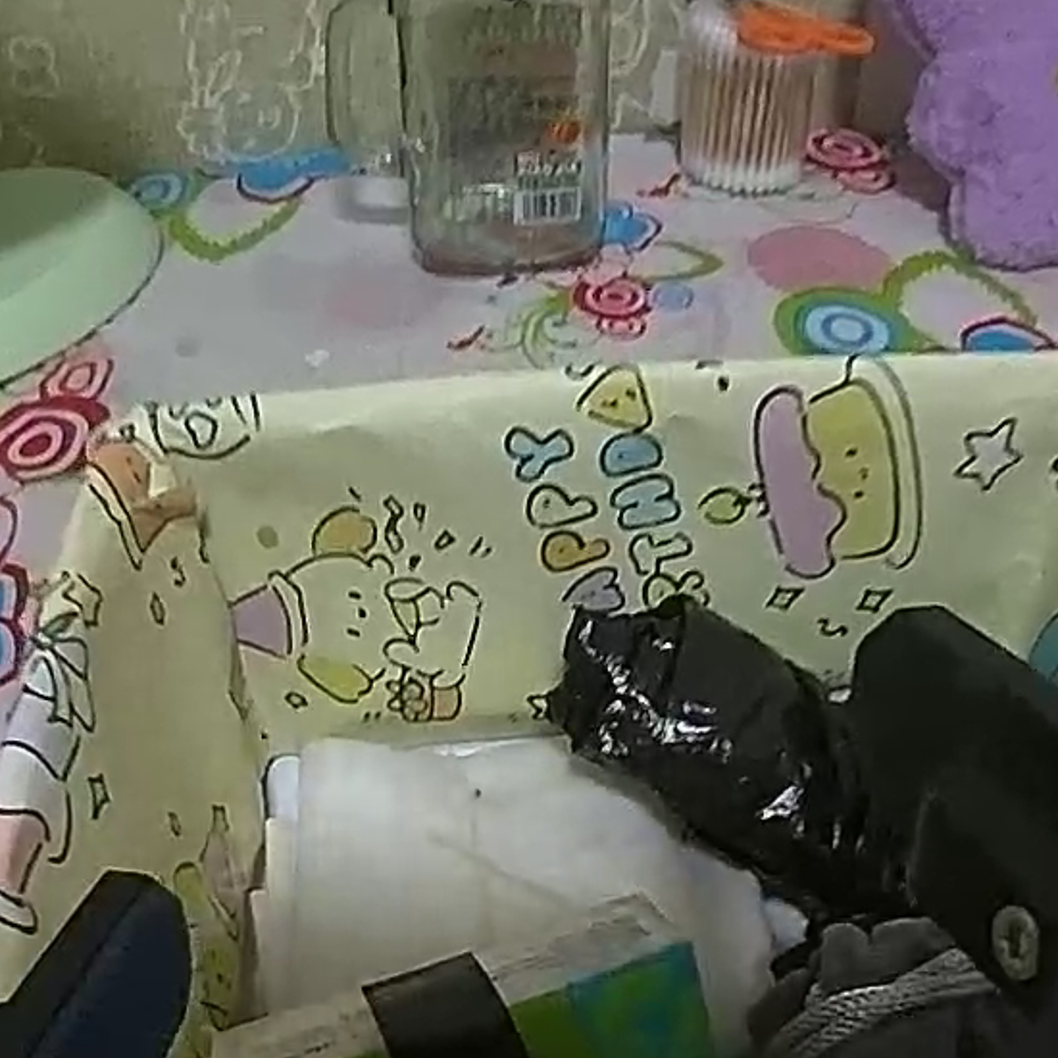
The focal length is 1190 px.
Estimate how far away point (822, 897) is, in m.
0.21
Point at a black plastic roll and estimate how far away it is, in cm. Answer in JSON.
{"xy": [705, 737], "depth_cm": 20.2}
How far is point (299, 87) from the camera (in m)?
0.51
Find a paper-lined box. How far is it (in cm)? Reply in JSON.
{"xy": [416, 487], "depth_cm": 20.5}
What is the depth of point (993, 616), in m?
0.24
